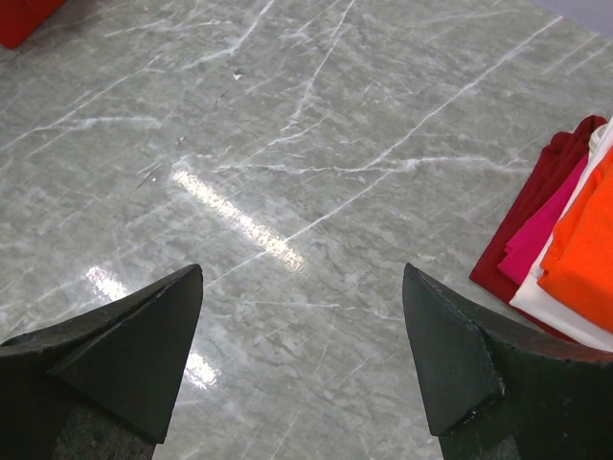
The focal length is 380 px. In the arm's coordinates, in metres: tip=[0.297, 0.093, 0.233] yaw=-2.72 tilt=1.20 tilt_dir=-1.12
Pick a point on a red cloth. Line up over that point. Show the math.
Red cloth: pixel (567, 148)
Going straight down, the gripper lands at: (327, 322)
Gap right in the picture ≈ 0.243 m
Gap up in the picture ≈ 0.168 m
Picture right, in the arm's axes = (cos(yaw), sin(yaw)) = (cos(-2.72), sin(-2.72)) = (-0.912, -0.409)
Picture up, in the arm's axes = (-sin(yaw), cos(yaw)) = (0.409, -0.912)
Move = gap right × picture right + gap up × picture up = 0.243 × (-0.912, -0.409) + 0.168 × (0.409, -0.912) = (-0.153, -0.253) m
Goal = tip + move = (0.297, 0.093) + (-0.153, -0.253) = (0.144, -0.160) m
Length of the move = √((-0.153)² + (-0.253)²) = 0.296 m
Lined up already (within 0.02 m)? 0.296 ≥ 0.02, so no
